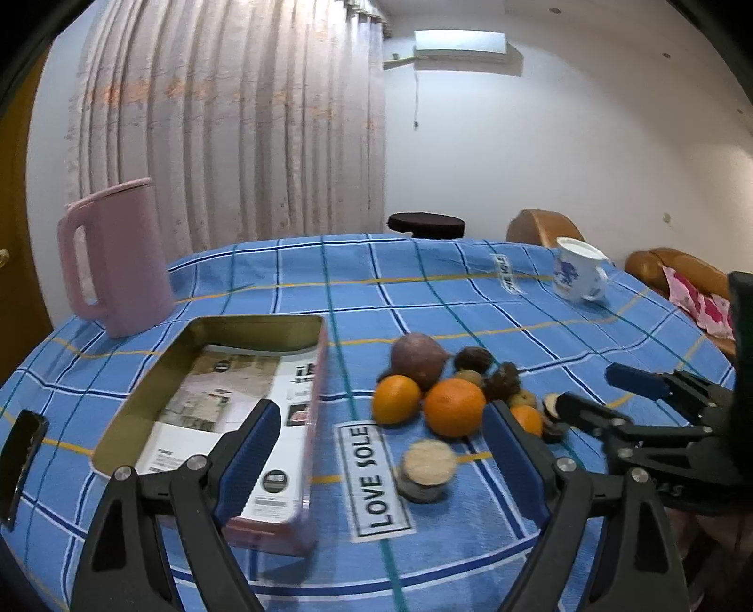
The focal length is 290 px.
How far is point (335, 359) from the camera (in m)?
0.285
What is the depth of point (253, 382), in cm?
24.8
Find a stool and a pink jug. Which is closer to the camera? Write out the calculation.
Stool: pixel (424, 224), depth ≈ 205.5 cm
Pink jug: pixel (140, 296), depth ≈ 30.3 cm
Comparison: 30.3 < 205.5
Closer to the camera: pink jug
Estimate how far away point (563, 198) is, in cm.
201.8
